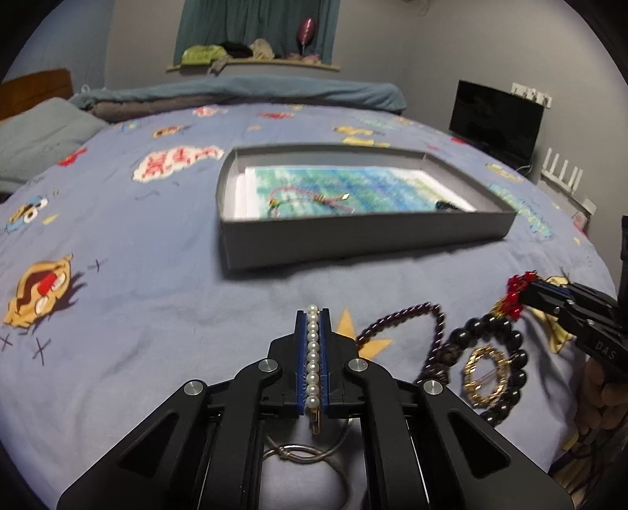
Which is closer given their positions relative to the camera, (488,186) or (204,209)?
(204,209)

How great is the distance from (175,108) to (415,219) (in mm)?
1130

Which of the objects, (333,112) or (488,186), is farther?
(333,112)

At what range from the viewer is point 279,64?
5.532 feet

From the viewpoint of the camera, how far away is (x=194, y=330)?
0.114m

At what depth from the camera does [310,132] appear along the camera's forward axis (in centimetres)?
48.8

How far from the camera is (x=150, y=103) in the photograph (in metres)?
0.725

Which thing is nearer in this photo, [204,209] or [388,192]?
[204,209]

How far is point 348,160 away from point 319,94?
94.9 cm

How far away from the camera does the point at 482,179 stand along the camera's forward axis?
15.37 inches

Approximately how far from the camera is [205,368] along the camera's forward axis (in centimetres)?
10.0

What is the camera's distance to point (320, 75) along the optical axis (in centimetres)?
185.6

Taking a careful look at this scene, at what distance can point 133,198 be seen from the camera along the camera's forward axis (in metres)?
0.219

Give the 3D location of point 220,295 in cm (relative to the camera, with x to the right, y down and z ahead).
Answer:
(-5.6, 2.1, 13.6)

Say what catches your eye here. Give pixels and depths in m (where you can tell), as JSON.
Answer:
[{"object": "pearl hair clip", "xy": [312, 361], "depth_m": 0.085}, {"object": "bed sheet", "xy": [157, 314], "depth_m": 0.117}, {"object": "pink cord bracelet", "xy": [306, 194]}]

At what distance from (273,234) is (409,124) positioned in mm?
1022

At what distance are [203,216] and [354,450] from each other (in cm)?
21.1

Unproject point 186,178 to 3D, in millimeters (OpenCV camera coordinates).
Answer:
(-161, -103, 263)
